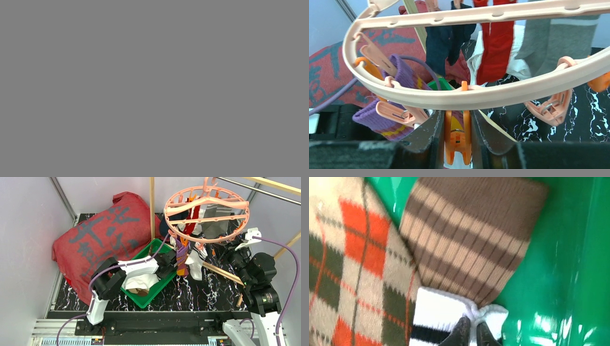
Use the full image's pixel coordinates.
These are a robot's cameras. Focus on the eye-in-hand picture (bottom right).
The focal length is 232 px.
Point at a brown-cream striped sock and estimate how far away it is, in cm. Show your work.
Location: (471, 238)
Endpoints: (407, 202), (527, 247)
Size in pixels = √((527 - 407)² + (247 - 202)²) = 128 px
Physical size ≈ 7.2 cm
Depth = focal length · physical size / size in pixels = 232 · 7.2 / 128 = 13.1 cm
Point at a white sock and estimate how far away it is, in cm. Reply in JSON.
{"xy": [436, 322], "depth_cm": 14.0}
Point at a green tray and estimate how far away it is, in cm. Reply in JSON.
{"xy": [572, 268], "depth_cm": 12.9}
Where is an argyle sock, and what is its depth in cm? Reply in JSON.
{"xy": [353, 268], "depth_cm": 14.1}
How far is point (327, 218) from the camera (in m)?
0.139
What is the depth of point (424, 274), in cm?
14.1
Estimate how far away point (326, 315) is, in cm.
14.3
